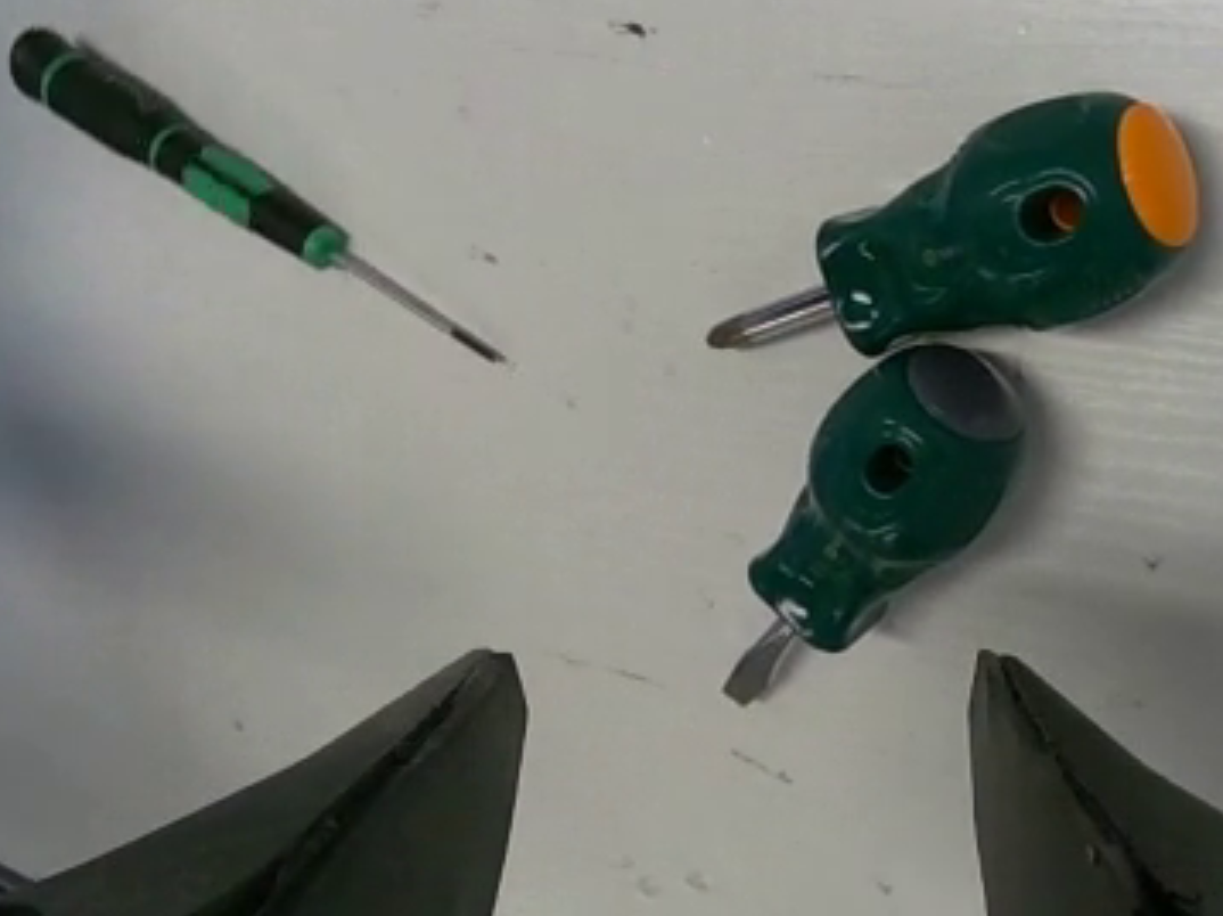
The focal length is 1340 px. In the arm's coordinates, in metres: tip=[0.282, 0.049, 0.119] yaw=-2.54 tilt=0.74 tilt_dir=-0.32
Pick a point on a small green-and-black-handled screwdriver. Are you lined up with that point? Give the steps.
Small green-and-black-handled screwdriver: at (66, 76)
Going straight down, the gripper lands at: (1017, 489)
Gap right in the picture ≈ -0.245 m
Gap up in the picture ≈ 0.065 m
Picture right, in the arm's axes = (cos(yaw), sin(yaw)) = (cos(-2.54), sin(-2.54)) = (-0.824, -0.566)
Picture up, in the arm's axes = (-sin(yaw), cos(yaw)) = (0.566, -0.824)
Move = gap right × picture right + gap up × picture up = -0.245 × (-0.824, -0.566) + 0.065 × (0.566, -0.824) = (0.239, 0.085) m
Goal = tip + move = (0.282, 0.049) + (0.239, 0.085) = (0.521, 0.134) m
Length of the move = √(0.239² + 0.085²) = 0.254 m
Lined up (within 0.02 m)? 0.254 ≥ 0.02, so no
